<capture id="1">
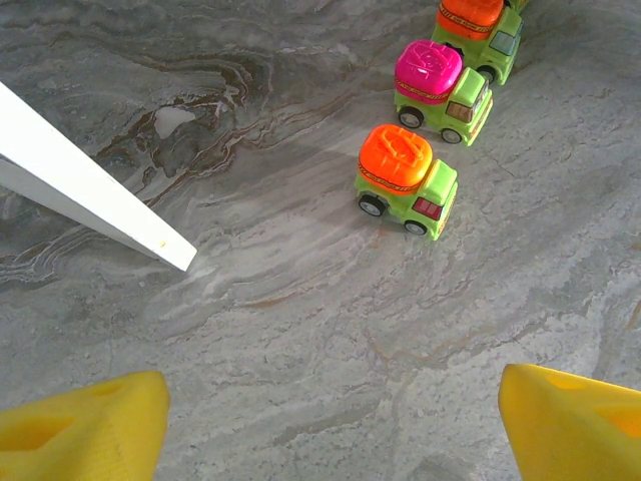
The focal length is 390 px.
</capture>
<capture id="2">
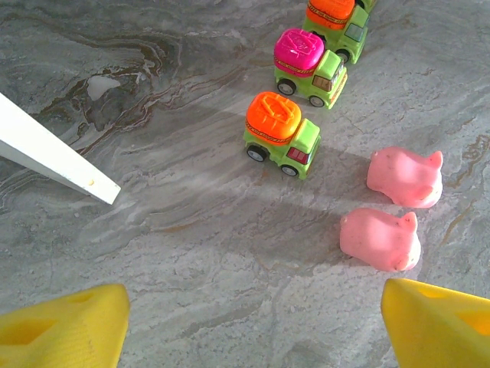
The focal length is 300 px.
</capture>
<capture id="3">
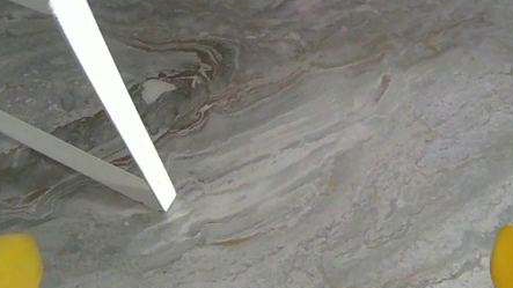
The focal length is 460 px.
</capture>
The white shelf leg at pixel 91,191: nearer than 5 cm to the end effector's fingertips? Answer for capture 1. no
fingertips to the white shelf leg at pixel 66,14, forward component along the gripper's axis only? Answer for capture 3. 5.7 cm
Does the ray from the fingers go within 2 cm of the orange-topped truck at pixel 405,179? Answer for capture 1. no
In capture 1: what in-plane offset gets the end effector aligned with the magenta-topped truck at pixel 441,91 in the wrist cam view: 5.1 cm to the right; 5.6 cm up
